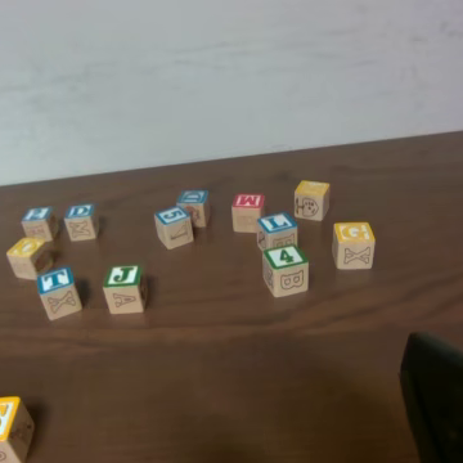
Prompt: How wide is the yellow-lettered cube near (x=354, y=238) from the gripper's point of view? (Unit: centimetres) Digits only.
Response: 3.3

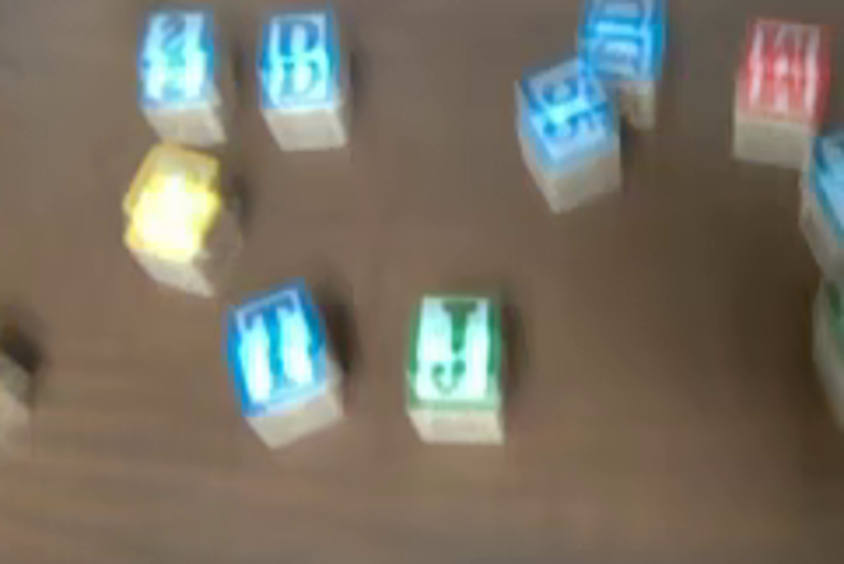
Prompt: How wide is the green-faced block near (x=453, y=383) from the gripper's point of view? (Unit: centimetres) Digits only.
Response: 3.1

